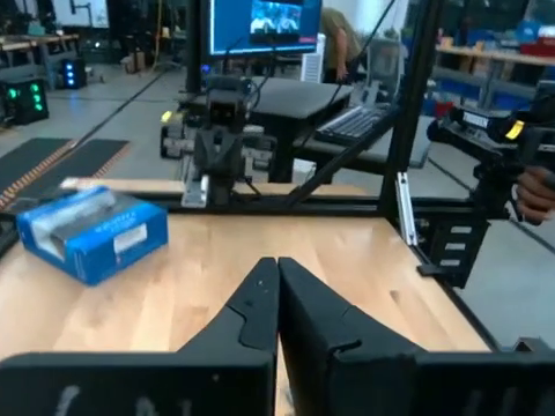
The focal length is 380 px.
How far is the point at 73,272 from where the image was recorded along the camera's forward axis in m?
0.55

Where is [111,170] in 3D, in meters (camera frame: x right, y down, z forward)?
(-1.373, -0.311, 2.988)

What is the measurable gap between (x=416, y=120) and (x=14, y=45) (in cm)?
503.3

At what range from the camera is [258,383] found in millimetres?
35

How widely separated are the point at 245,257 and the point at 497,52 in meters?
5.11

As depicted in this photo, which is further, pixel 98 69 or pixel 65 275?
pixel 98 69

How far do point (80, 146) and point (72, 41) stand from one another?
290.8 cm

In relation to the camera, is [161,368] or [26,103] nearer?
[161,368]

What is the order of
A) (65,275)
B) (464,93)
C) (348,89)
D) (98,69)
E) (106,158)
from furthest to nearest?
(98,69)
(464,93)
(106,158)
(348,89)
(65,275)

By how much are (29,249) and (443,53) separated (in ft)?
20.23

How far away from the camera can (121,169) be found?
9.938 feet

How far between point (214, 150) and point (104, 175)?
2.69m

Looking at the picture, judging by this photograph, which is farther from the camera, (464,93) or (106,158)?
(464,93)

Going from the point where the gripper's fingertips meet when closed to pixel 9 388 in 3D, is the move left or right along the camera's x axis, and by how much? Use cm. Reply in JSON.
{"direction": "left", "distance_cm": 2.6}

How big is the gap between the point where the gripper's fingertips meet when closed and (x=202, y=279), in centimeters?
50.0

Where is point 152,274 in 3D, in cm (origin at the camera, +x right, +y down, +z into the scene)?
(-20.3, 10.7, 58.7)

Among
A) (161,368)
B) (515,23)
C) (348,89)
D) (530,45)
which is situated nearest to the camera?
(161,368)

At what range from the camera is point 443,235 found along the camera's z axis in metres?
0.87

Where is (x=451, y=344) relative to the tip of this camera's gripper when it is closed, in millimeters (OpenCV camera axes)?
(227, 160, 398)

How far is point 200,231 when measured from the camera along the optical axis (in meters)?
0.72

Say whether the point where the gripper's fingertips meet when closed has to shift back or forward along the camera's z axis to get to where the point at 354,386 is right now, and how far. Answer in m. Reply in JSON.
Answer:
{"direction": "back", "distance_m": 0.056}

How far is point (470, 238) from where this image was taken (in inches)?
34.79

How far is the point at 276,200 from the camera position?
822 mm

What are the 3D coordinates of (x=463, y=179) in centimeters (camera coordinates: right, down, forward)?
(172.2, -26.4, 364.5)

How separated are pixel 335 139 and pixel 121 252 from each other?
68.1 cm

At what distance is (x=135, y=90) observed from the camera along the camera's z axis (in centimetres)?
563.9

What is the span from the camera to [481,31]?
16.827 ft
